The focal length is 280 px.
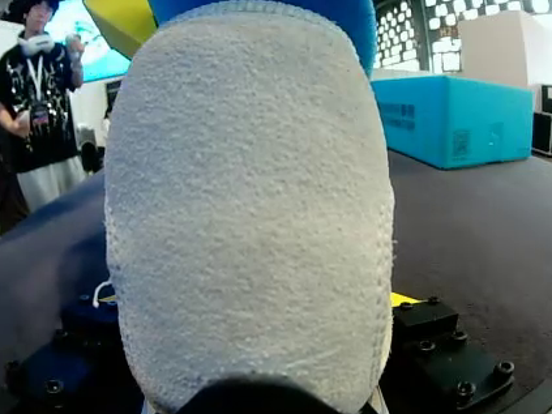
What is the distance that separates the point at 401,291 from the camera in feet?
0.49

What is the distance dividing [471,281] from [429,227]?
0.259 feet

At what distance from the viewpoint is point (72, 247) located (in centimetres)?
21.5

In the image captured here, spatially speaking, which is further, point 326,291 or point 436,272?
point 436,272

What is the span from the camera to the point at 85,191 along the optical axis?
0.39m

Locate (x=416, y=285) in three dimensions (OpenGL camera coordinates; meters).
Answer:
(0.088, -0.050, -0.151)

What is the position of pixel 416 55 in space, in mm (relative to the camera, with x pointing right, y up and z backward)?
(3164, 3231, -4787)

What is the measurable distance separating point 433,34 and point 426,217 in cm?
631.8

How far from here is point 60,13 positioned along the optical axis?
1.03 m

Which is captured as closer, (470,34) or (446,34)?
(470,34)

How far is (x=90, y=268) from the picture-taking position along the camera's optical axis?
0.18 m

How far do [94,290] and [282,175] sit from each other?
18.4 centimetres

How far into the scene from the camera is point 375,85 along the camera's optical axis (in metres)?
0.51

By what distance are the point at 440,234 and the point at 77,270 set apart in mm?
302

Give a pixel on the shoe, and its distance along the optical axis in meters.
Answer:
(243, 203), 0.044 meters

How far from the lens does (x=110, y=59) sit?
138.3 centimetres

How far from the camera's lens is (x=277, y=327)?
0.04m

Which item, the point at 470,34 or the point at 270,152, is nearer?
the point at 270,152
